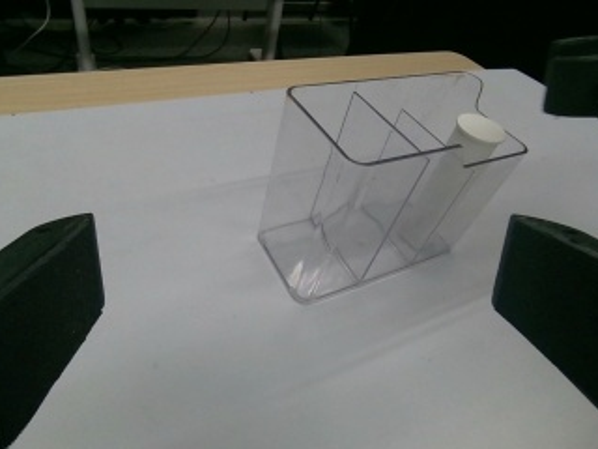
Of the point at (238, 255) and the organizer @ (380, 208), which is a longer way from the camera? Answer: the point at (238, 255)
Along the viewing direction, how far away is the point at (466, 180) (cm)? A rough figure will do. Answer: 22 cm
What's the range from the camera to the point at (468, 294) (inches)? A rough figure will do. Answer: 10 in
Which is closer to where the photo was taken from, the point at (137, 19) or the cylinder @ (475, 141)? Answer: the cylinder @ (475, 141)
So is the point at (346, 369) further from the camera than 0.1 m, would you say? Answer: yes
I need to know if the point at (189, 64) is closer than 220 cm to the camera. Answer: yes
